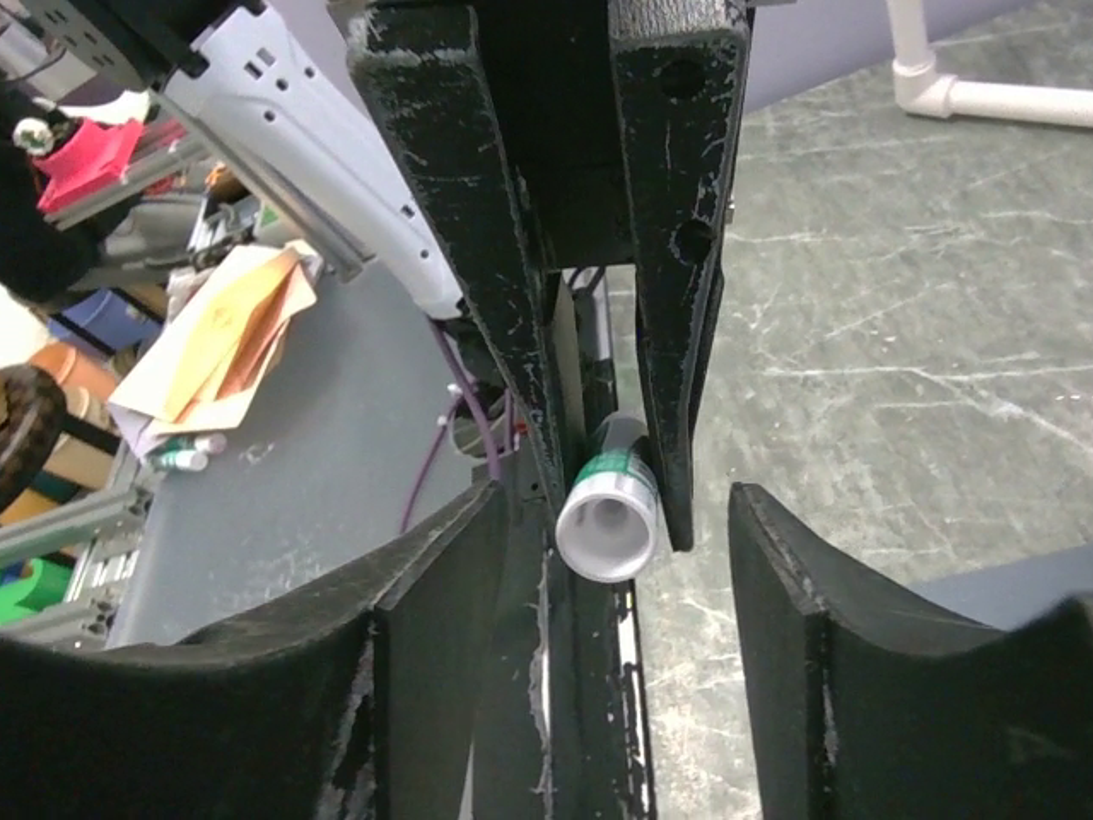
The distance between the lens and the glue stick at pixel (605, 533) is 15 cm.
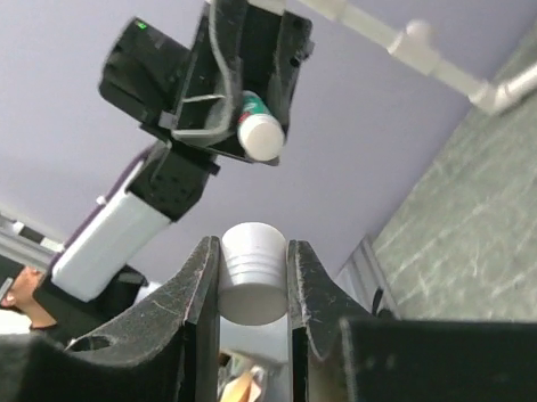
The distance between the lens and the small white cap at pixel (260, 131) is 23 cm.
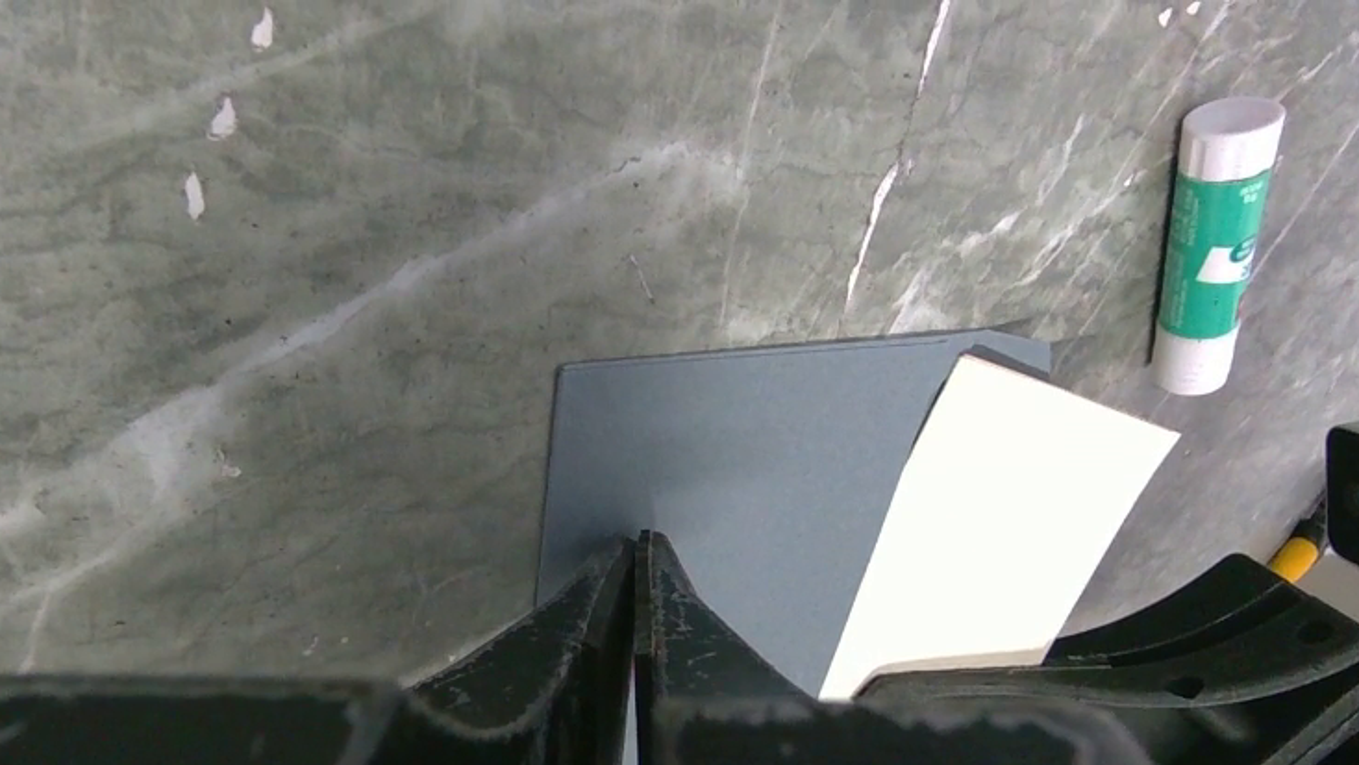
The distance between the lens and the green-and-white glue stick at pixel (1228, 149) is 18 cm.
